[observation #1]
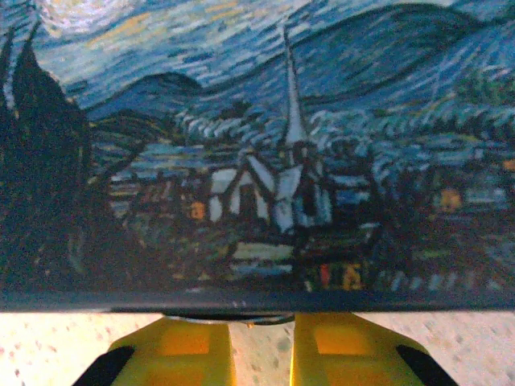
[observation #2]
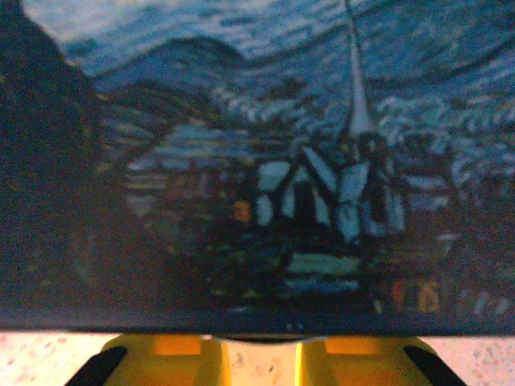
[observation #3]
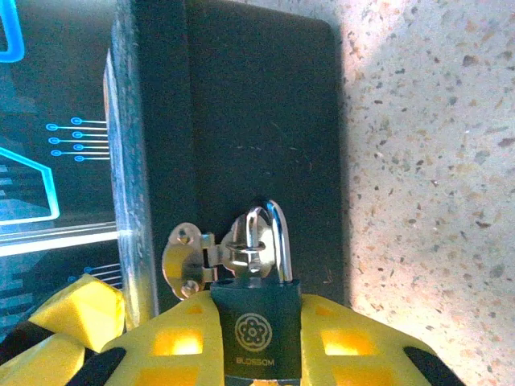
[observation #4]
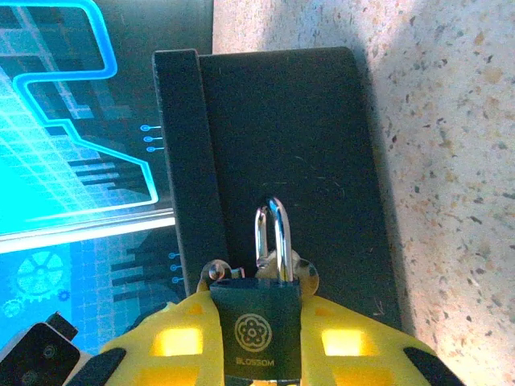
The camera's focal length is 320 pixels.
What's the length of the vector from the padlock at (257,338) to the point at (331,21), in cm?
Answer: 13.6 cm
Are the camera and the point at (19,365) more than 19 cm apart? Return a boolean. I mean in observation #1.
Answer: false
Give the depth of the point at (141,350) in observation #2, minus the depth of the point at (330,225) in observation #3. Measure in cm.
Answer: -6.4 cm
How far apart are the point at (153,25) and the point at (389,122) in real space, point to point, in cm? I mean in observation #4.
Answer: 41.7 cm
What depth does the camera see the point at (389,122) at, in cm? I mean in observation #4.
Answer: 11.5 cm
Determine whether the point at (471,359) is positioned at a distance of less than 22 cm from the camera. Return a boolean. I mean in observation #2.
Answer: true
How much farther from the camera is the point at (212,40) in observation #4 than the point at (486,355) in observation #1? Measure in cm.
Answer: 36.7 cm
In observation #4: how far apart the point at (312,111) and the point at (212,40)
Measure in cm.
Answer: 41.0 cm
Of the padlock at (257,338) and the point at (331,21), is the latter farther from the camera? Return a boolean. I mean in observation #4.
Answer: true
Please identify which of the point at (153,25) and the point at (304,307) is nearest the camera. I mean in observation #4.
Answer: the point at (304,307)
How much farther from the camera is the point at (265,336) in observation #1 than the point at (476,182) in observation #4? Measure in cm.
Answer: 2.7 cm
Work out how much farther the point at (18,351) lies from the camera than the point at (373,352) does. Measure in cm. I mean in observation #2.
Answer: 4.8 cm
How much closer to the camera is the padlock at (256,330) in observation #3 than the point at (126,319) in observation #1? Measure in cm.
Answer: 4.0 cm
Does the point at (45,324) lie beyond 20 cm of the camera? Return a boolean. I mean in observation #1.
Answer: false
